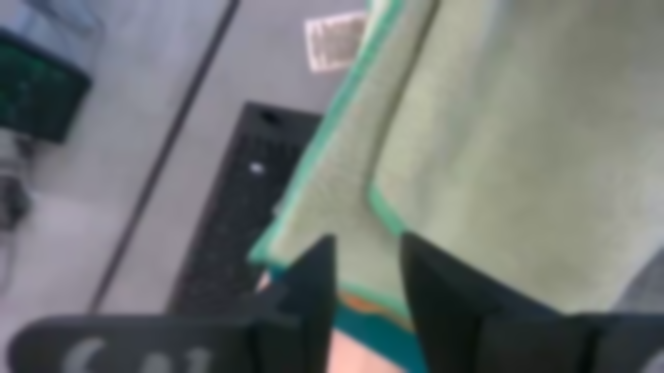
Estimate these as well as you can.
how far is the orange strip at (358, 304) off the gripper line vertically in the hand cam down by 5.7 cm
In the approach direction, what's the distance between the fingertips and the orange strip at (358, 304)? 4.4 cm
